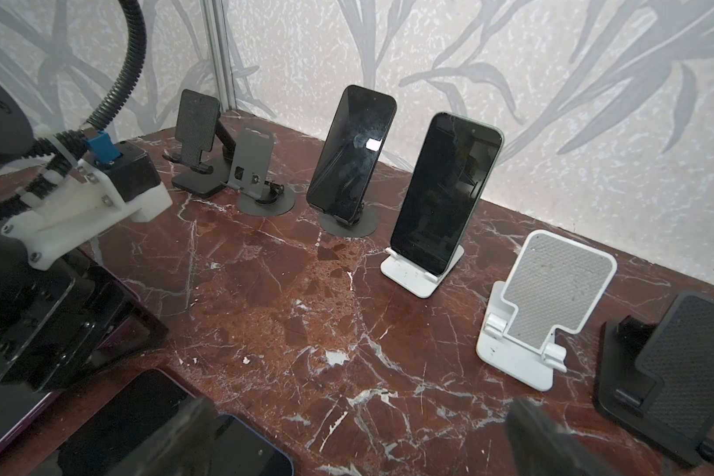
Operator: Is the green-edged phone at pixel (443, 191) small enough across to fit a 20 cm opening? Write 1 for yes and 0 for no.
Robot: 1
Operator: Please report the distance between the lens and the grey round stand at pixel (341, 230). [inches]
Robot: 15.9 in
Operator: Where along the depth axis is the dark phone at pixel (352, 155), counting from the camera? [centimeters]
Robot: 36.0 cm
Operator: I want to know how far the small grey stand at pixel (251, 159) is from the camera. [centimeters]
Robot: 38.5 cm
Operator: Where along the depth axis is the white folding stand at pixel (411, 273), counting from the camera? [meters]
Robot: 0.340 m
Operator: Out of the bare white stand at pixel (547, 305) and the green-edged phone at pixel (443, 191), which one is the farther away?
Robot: The green-edged phone
